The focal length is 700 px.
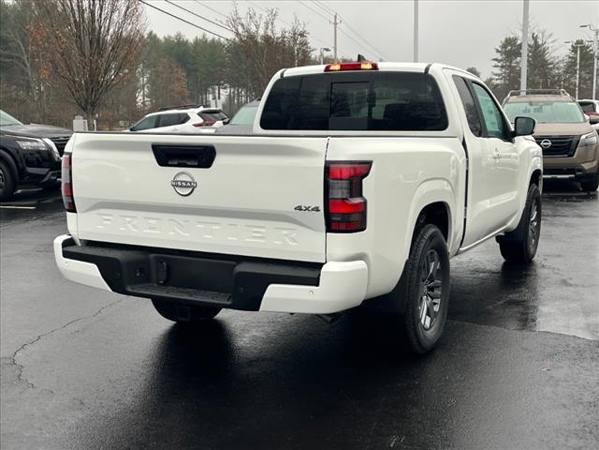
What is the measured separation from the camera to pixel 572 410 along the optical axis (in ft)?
12.2

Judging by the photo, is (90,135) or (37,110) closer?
(90,135)

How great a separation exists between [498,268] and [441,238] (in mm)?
2947

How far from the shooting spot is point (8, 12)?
54344mm

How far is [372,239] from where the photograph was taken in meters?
3.74

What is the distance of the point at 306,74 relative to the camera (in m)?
5.61

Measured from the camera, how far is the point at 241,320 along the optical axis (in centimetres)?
550

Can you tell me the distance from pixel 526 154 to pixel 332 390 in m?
3.87

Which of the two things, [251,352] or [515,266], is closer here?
[251,352]

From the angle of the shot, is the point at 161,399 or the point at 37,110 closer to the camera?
the point at 161,399

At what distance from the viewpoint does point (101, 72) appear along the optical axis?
2311cm

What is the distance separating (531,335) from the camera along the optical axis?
16.5ft

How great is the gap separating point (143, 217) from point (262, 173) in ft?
2.90

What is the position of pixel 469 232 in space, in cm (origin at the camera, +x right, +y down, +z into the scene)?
(129, 6, 530)

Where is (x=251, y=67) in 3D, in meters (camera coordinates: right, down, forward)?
(-3.39, -11.03, 48.97)

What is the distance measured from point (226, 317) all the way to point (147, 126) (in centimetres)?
1710

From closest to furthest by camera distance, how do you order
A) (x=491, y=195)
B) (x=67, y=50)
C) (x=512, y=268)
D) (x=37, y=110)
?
1. (x=491, y=195)
2. (x=512, y=268)
3. (x=67, y=50)
4. (x=37, y=110)

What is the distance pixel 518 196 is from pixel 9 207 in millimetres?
9495

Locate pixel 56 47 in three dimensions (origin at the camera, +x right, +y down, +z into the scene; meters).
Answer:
(-7.98, -5.82, 22.86)

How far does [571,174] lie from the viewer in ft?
44.3

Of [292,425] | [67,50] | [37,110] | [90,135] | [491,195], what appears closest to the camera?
[292,425]

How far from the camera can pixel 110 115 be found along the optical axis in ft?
175

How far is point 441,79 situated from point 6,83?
5052 cm
